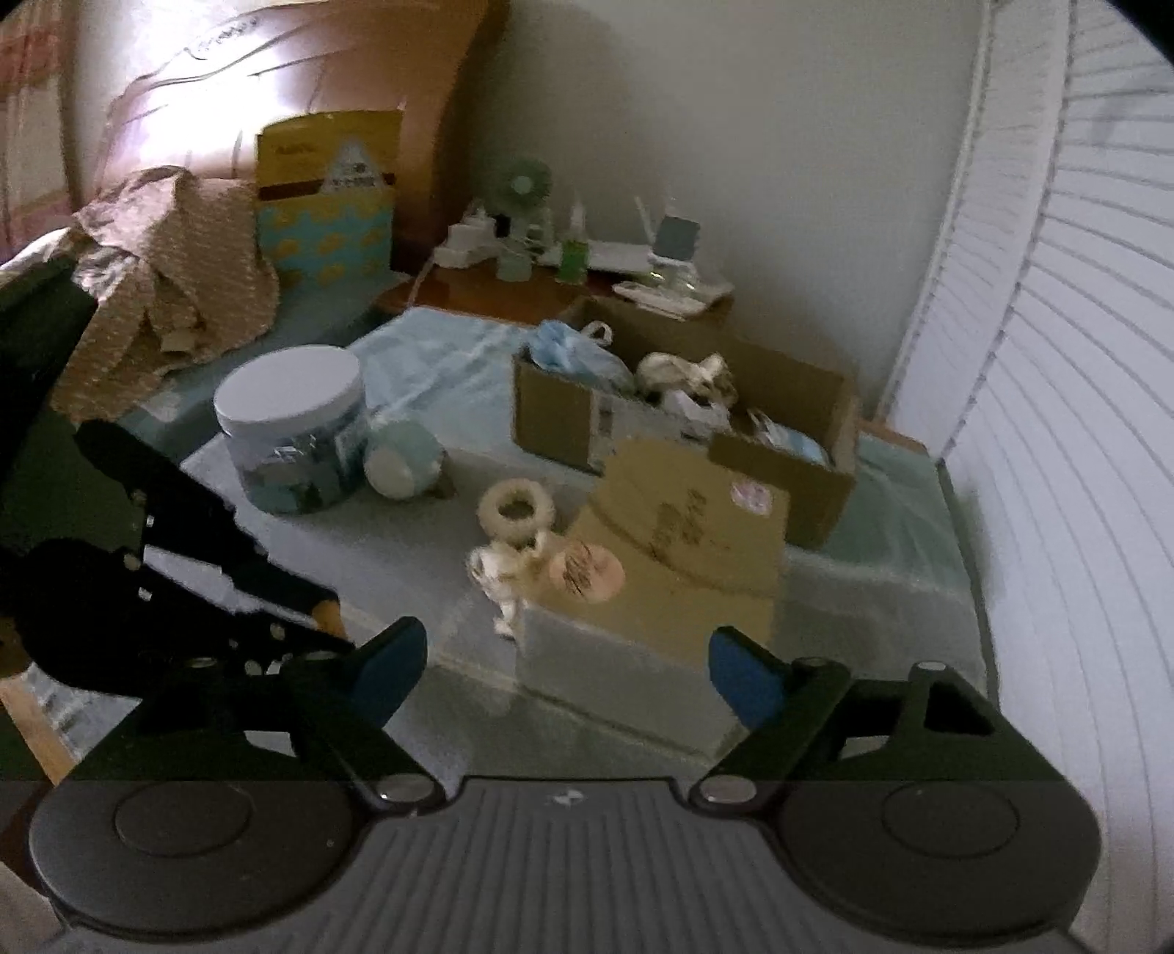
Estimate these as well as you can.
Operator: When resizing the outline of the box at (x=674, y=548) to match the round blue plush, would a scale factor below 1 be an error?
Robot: no
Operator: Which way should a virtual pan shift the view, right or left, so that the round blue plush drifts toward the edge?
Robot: right
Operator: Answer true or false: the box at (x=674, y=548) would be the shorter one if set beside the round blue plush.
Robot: false
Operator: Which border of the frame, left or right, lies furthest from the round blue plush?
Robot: right
